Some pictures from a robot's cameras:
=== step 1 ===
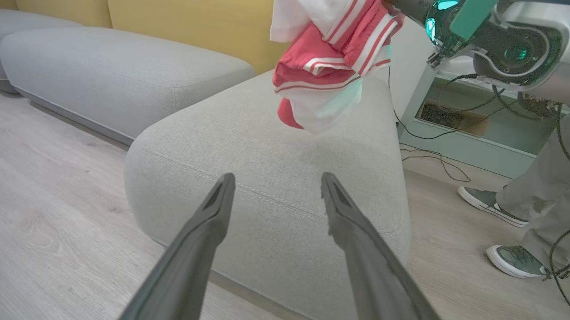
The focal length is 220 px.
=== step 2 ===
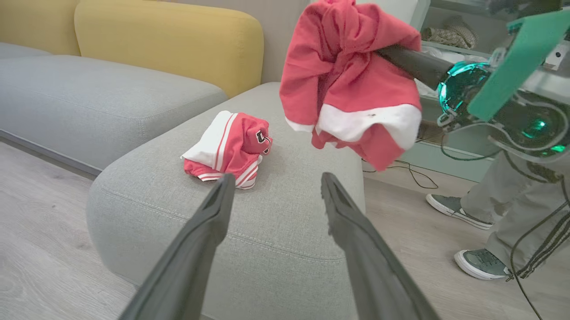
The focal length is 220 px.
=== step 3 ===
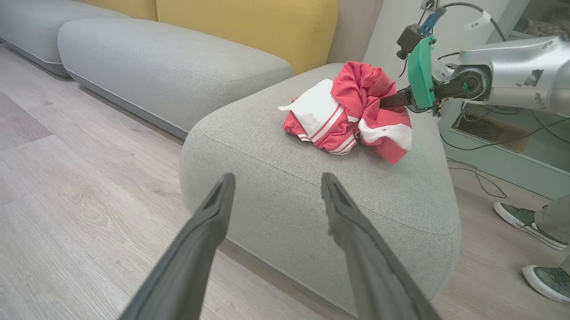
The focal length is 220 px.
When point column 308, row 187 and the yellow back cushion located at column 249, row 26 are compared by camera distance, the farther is the yellow back cushion located at column 249, row 26.
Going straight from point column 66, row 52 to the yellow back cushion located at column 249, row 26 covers 37.0 inches.
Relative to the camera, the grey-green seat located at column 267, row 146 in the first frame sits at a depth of 15.9 inches.
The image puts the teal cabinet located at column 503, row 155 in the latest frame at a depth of 45.2 inches.
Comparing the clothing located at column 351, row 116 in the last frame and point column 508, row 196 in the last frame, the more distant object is point column 508, row 196 in the last frame.
